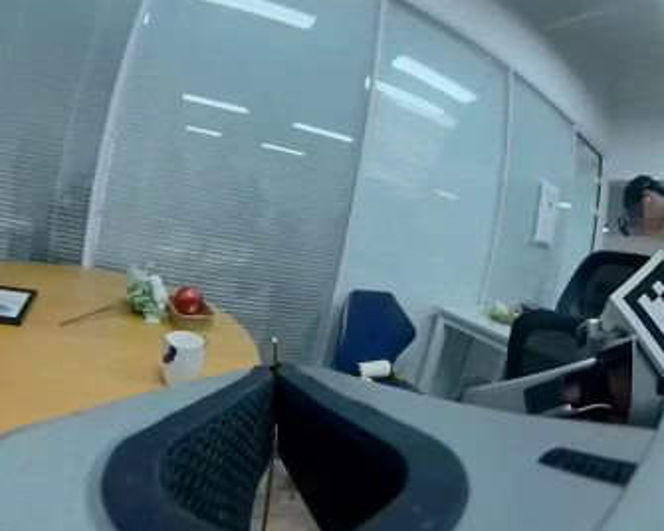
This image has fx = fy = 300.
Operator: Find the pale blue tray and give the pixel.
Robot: no pale blue tray visible
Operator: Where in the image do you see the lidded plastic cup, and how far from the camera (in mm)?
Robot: no lidded plastic cup in this image
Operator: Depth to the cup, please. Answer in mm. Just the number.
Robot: 467
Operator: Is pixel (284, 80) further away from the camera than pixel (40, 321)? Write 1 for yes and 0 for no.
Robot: 1
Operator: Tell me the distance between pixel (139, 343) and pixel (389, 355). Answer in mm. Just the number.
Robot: 1168
